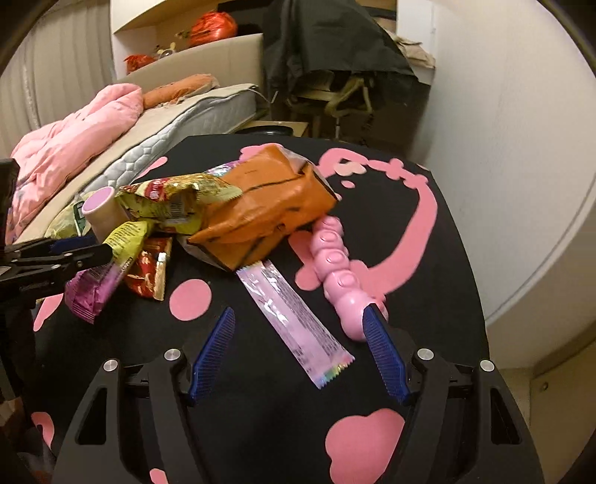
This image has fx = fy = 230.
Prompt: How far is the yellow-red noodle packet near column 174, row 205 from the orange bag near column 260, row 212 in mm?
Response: Approx. 81 mm.

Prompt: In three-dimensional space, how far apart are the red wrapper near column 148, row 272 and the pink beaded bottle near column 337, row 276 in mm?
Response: Approx. 176 mm.

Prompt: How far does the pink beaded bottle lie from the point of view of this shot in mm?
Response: Approx. 190 mm.

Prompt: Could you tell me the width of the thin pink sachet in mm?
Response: Approx. 32 mm.

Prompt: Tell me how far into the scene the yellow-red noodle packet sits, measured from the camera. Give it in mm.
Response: Approx. 185 mm.

